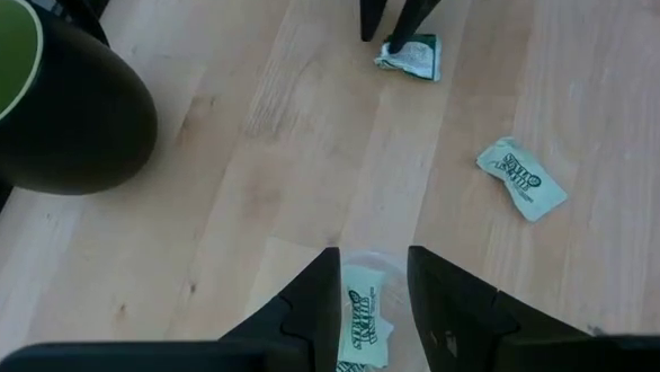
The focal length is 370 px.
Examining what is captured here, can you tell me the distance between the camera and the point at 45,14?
0.192 m

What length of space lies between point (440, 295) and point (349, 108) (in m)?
0.210

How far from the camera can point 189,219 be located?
26.0 centimetres

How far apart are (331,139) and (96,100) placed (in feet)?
0.476

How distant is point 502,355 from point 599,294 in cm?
21.7

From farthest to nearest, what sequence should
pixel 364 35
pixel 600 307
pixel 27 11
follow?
pixel 364 35, pixel 600 307, pixel 27 11

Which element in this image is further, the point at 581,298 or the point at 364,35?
the point at 364,35

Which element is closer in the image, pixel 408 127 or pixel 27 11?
pixel 27 11

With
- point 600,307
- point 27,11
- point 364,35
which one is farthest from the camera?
point 364,35

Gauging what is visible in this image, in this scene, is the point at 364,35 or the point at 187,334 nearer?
the point at 187,334

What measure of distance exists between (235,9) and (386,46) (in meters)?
0.134

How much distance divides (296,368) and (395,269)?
7.71 inches

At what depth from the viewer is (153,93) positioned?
11.57 inches

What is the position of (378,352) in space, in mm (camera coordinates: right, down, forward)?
(28, 95, 206)

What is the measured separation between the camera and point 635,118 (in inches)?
9.58

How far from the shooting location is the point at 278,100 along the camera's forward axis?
27.9 cm

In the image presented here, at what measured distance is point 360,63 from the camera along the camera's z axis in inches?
11.01

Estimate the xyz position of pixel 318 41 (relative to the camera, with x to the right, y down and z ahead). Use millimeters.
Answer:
(-9, -114, 290)

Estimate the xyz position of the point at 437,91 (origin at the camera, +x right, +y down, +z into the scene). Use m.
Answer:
(0.079, -0.069, 0.266)

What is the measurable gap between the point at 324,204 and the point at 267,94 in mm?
99

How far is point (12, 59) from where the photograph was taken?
8.53 inches

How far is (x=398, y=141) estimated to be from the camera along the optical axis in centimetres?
25.9

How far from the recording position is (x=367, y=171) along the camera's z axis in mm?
255
